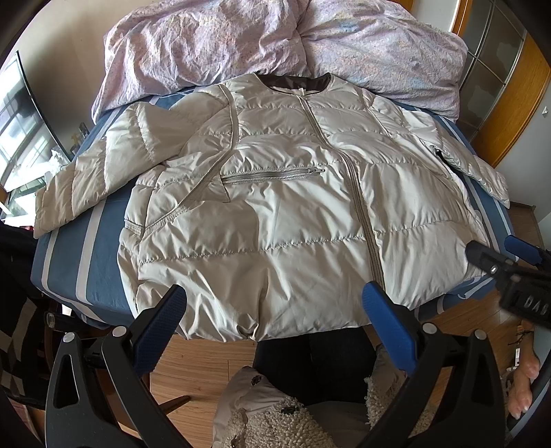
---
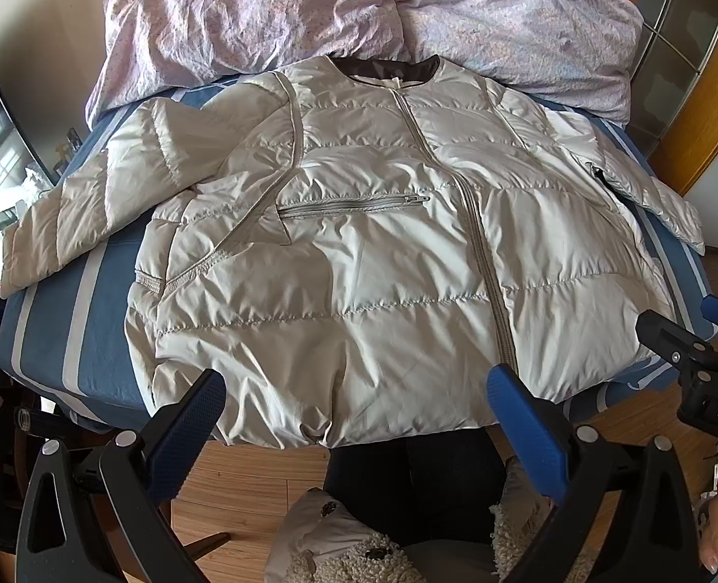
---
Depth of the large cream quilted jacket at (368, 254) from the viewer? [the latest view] Approx. 22.9 centimeters
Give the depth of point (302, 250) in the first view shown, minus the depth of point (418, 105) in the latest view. -17.3 centimeters
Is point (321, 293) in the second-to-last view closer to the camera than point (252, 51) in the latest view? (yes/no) Yes
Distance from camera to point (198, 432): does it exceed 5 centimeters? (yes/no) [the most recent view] Yes
